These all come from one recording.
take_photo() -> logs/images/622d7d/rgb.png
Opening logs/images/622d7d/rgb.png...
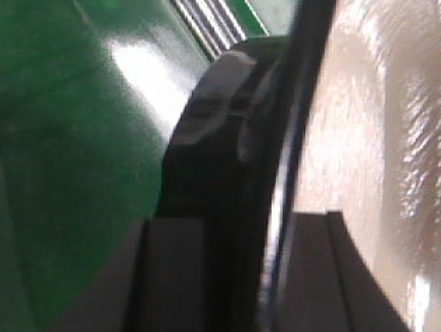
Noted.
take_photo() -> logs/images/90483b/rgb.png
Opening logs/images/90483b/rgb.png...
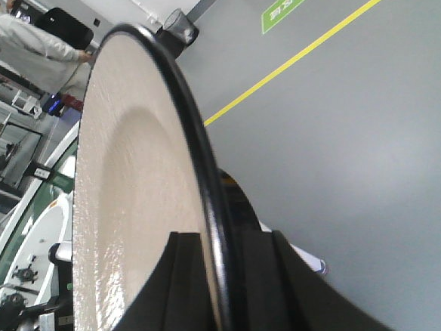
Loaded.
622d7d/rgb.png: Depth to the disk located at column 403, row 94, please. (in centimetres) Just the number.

22.3

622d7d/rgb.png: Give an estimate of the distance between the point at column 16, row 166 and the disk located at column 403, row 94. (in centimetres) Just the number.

24.3

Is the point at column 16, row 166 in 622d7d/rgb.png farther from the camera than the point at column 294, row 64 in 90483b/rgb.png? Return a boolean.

False

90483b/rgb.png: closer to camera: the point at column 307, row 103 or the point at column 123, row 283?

point at column 123, row 283

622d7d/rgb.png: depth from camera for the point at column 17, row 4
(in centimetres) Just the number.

41.9

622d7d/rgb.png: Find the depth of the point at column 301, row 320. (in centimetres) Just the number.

8.9

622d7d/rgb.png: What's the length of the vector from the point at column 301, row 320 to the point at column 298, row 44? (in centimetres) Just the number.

3.5

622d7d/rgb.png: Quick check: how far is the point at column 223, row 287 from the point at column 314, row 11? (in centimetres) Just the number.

3.9

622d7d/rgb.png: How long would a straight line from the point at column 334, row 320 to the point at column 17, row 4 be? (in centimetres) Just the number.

37.6

